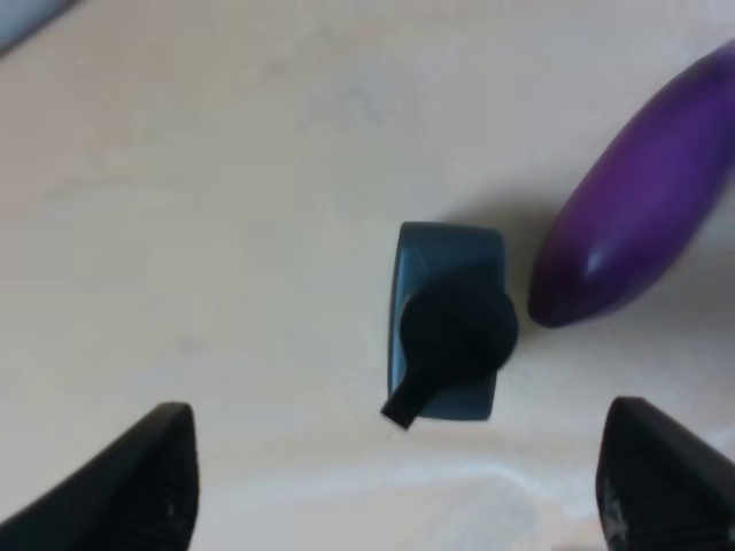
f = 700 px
### How far does the camera sit from pixel (x=435, y=432) in inches? Don't use digits.
twelve inches

### So how far away from us is pixel (x=184, y=219) in this picture in inches? Don't use digits.
twelve inches

### For this image, determine the depth of pixel (x=54, y=300). Give it in inches. Don't use digits.
twelve inches

### Could you tell me how far apart pixel (x=161, y=315) and pixel (x=507, y=379) really are in inches? Don't use digits.
six inches

### Check: pixel (x=161, y=315) nearer than 20 inches to camera?
yep

### I want to know how far pixel (x=298, y=299) is from the camera. Give it in inches. Don't use digits.
twelve inches

### i need the depth for pixel (x=507, y=379)
Give it in inches. Don't use digits.
twelve inches

### Could you estimate how far pixel (x=508, y=153) is from the camera in inches? Don't use digits.
twelve inches

